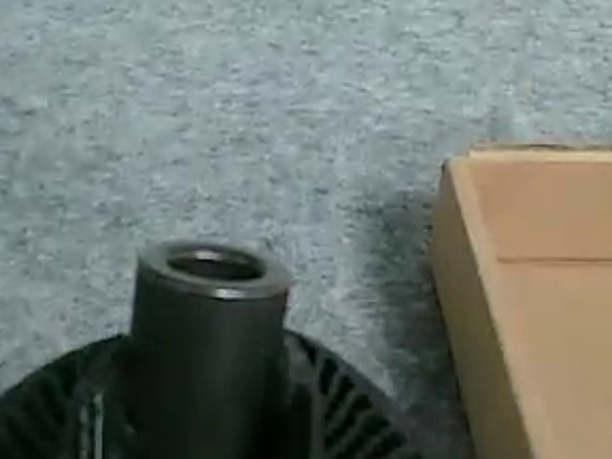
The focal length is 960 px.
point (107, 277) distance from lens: 27 cm.
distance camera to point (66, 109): 32 cm.
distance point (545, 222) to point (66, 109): 16 cm.
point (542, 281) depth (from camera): 28 cm.
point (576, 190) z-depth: 27 cm.
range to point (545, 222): 28 cm.
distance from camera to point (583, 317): 27 cm.
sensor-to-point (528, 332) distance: 27 cm.
